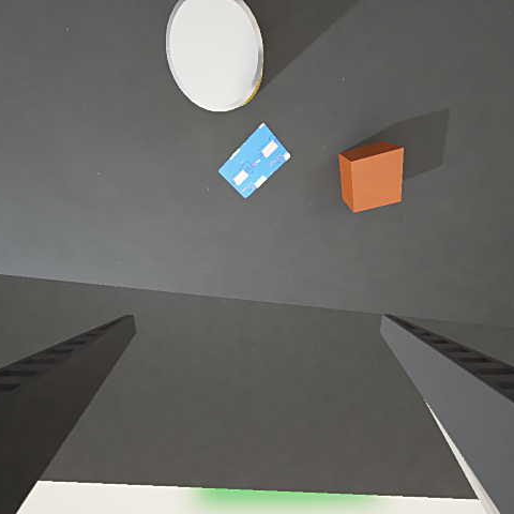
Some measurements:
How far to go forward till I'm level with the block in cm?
About 21.7 cm.
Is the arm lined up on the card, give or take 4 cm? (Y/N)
N.
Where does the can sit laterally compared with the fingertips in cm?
3.2 cm left.
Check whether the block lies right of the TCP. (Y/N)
Y.
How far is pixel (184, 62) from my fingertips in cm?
About 20.4 cm.
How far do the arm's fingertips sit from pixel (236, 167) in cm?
About 28.1 cm.
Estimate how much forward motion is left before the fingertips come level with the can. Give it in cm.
About 13.0 cm.
